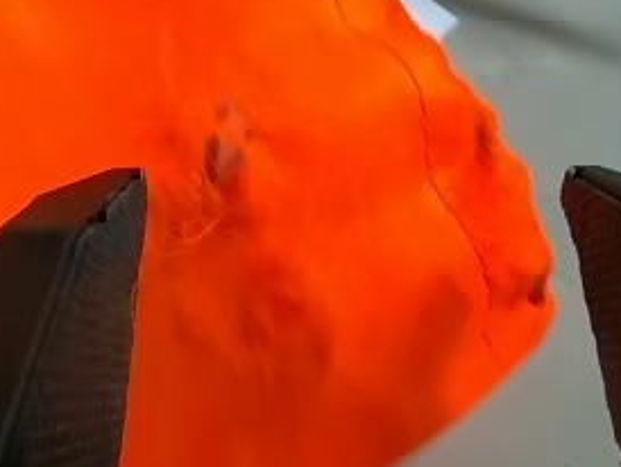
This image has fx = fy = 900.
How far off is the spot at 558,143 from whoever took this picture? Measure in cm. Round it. The depth is 16 cm.
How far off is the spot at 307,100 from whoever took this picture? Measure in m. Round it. Its depth is about 0.14 m.
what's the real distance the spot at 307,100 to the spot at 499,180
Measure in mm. About 34 mm, straight-line.
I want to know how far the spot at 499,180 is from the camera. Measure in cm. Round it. That's 15 cm.
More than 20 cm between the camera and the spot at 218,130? no
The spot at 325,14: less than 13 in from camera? yes
